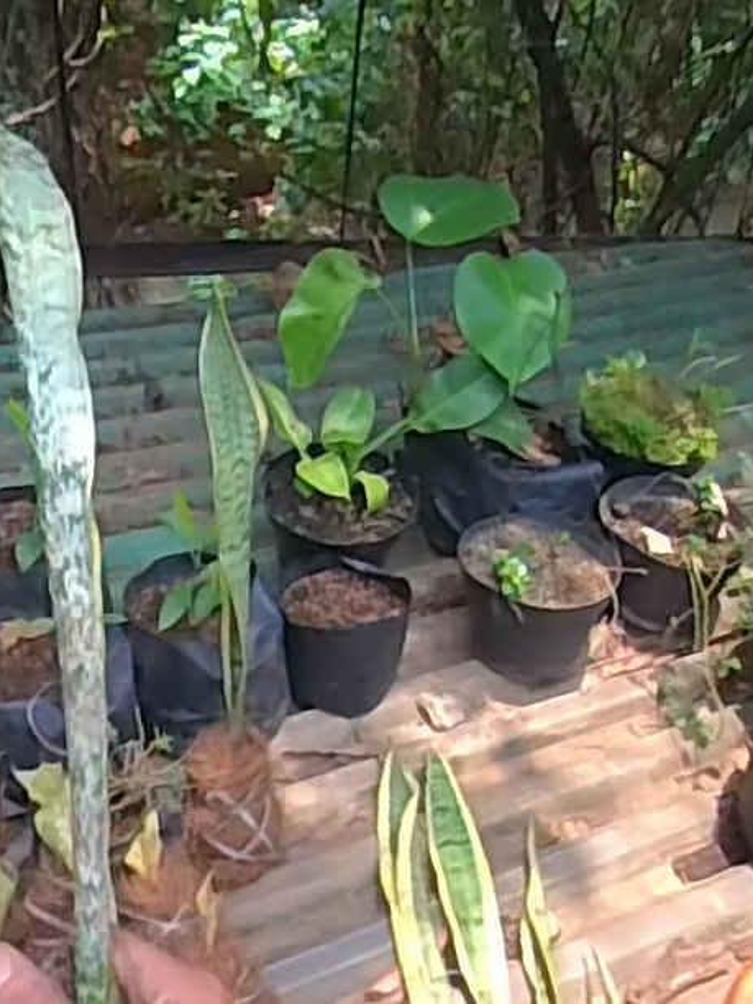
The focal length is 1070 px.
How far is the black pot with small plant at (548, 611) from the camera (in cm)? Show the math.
Edges: (536, 515), (536, 689)
Actual span ≈ 19.1 cm
Apparent span = 689 - 515 = 174 px
Depth = focal length × actual span / apparent span = 1070 × 19.1 / 174 = 117.5 cm
